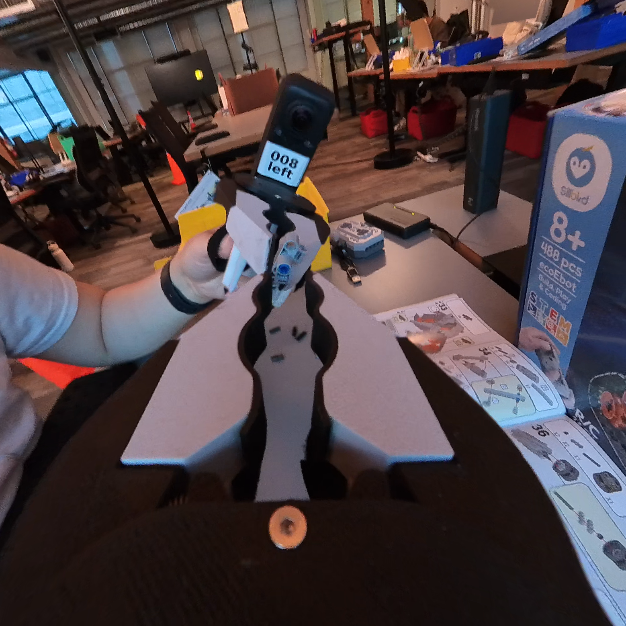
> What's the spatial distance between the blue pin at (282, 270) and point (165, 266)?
approx 21.7 cm
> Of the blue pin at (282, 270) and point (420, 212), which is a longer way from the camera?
Point (420, 212).
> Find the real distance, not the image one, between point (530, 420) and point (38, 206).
Somewhere around 459.6 cm.
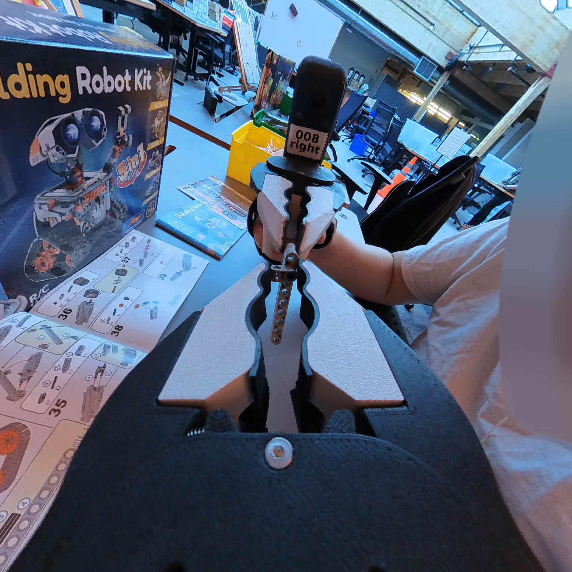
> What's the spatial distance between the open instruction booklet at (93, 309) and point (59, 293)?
approx 3.8 cm
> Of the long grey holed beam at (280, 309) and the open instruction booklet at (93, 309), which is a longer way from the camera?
The open instruction booklet.
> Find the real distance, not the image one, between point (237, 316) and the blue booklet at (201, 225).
Somewhere around 40.5 cm.
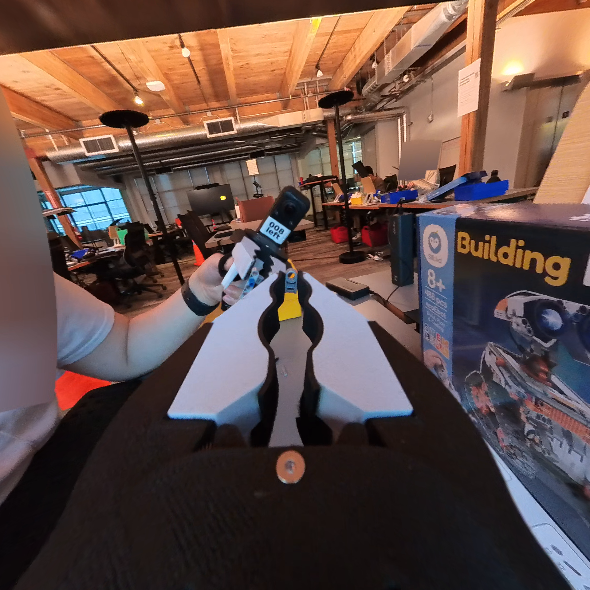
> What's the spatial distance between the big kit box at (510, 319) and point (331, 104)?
approx 351.7 cm
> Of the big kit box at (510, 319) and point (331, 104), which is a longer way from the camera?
Point (331, 104).
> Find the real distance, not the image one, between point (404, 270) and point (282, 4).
Somewhere around 282.0 cm.
